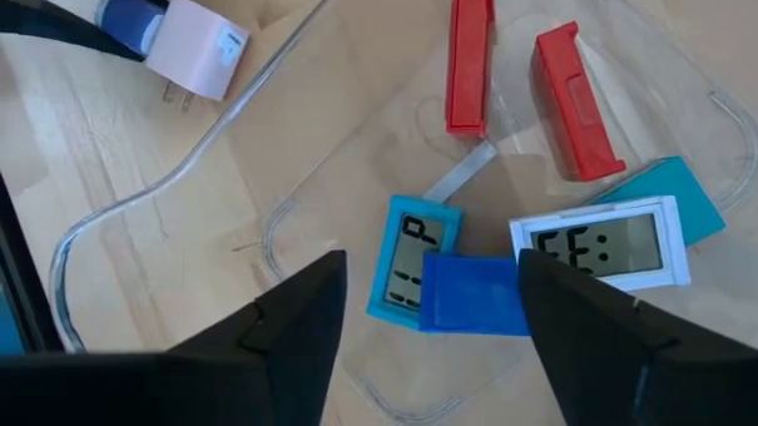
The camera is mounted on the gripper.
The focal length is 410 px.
**Question:** If the end effector should aim straight at the tub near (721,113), what in-plane move is needed?
**Answer:** right by 13.1 cm, up by 2.8 cm

**Question:** If the end effector should aim straight at the red blocks, what in-plane move is needed?
**Answer:** right by 1.8 cm, up by 5.1 cm

**Question:** What is the current distance between the fingertips and the small displays?
**Answer:** ~8.4 cm

**Question:** How far ahead of the fingertips is the red blocks, measured along the gripper's pointing direction?
**Answer:** ~8.0 cm

**Question:** What's the forward offset of the tub from the fingertips along the tool axis?
**Answer:** ~8.4 cm

